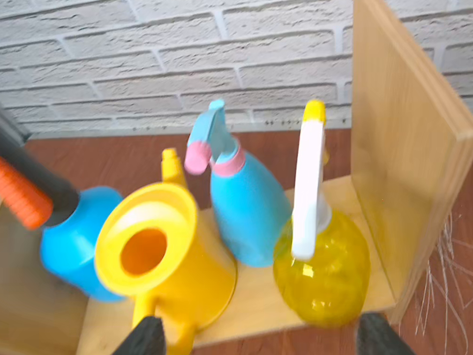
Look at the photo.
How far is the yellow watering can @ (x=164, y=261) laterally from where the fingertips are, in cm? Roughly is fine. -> Should be 8cm left.
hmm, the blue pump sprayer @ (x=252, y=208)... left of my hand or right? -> I'm going with left.
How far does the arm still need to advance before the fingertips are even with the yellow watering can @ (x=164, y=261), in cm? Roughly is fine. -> 14cm or so.
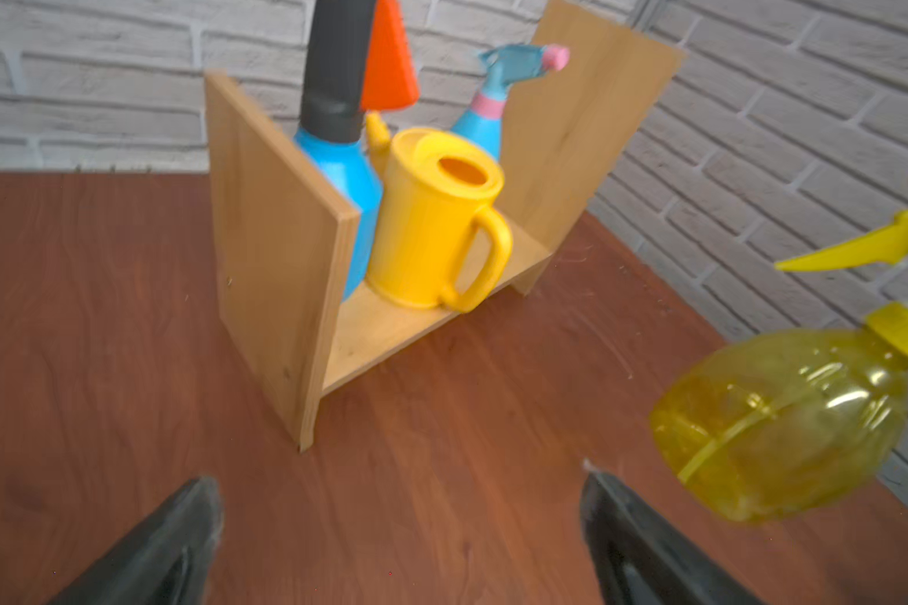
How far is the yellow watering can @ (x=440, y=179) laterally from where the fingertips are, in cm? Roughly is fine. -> Should be 3cm right.
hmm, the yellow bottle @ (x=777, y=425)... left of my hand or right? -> I'm going with right.
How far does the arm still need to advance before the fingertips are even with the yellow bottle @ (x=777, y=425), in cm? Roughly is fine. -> 9cm or so.
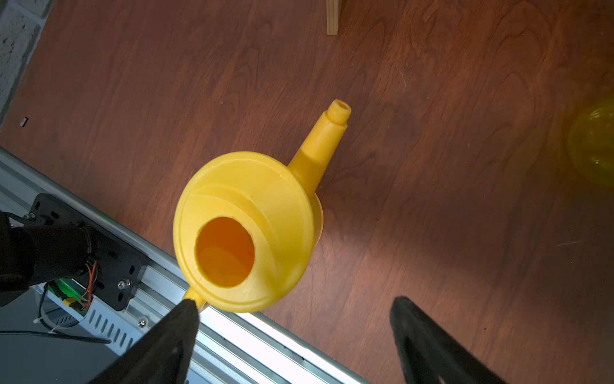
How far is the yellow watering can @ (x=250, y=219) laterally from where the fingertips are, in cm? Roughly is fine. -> Should be 3cm left.
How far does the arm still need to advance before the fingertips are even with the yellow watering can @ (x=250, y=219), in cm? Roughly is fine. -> 5cm or so.
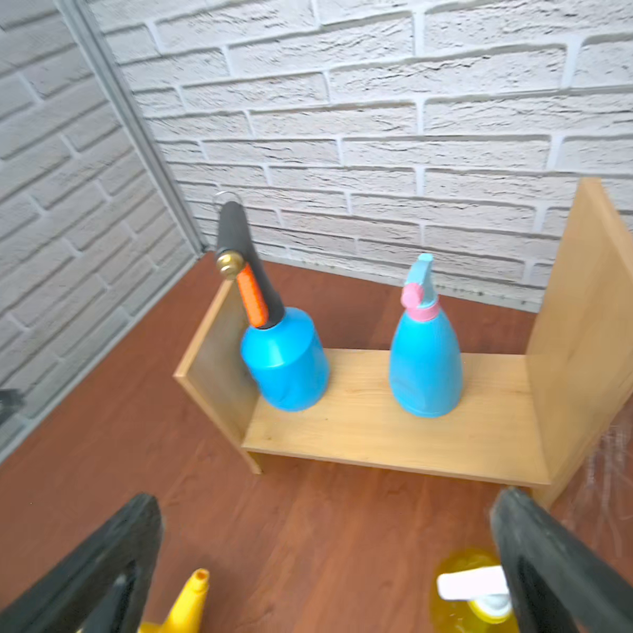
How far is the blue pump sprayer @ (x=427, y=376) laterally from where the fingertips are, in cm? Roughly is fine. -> Should be 10cm right.
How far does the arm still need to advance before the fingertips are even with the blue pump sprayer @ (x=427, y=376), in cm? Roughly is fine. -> 25cm or so.
